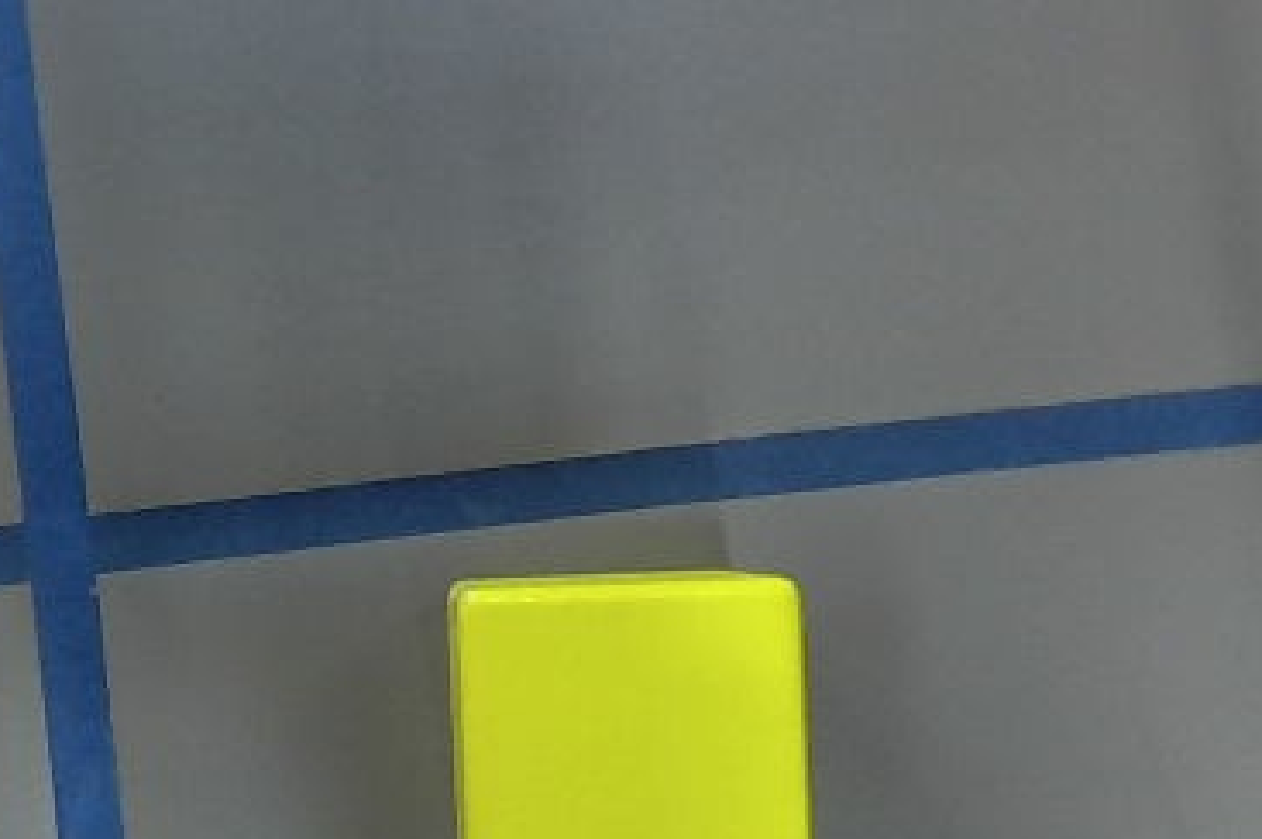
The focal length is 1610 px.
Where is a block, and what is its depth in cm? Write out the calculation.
Location: (631, 706)
Opposite edges: (455, 762), (805, 747)
Apparent size = √((805 - 455)² + (762 - 747)²) = 350 px
True size ≈ 5.0 cm
Distance from the camera = focal length · true size / apparent size = 1610 · 5.0 / 350 = 23.0 cm
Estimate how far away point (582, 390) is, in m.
0.279
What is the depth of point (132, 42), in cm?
27.5
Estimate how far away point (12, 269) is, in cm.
27.6
